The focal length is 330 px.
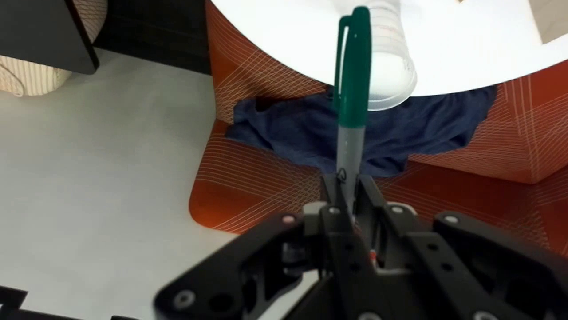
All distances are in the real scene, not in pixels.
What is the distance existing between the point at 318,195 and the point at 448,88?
2.062 ft

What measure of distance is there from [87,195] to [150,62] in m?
0.584

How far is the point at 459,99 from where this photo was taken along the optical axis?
2.691 feet

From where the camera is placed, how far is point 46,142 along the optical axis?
1.080m

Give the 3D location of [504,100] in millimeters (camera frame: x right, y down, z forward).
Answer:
(575, -161, 862)

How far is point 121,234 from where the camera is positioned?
39.85 inches

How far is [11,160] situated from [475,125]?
1388mm

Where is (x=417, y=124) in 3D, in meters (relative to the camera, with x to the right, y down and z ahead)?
(0.354, -0.100, 0.881)

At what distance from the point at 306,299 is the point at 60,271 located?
3.639 feet

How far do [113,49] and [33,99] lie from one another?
34.6 cm

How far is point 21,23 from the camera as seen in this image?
43.3 centimetres

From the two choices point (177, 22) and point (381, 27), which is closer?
point (381, 27)

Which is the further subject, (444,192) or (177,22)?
(177,22)

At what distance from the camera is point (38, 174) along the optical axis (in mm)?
1033

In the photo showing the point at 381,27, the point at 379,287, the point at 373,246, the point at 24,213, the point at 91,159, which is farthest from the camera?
the point at 91,159

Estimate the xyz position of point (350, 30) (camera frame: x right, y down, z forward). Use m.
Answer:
(0.027, -0.055, 0.138)

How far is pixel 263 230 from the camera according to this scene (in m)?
0.114

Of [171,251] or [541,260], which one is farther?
[171,251]

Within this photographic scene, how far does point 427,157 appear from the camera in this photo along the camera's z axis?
1.105 m

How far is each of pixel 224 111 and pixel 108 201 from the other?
47.1cm

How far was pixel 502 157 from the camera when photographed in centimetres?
105.1

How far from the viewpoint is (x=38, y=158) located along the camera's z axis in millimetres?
1052

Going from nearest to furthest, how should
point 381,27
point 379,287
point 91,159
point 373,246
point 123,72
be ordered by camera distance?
point 379,287, point 373,246, point 381,27, point 91,159, point 123,72
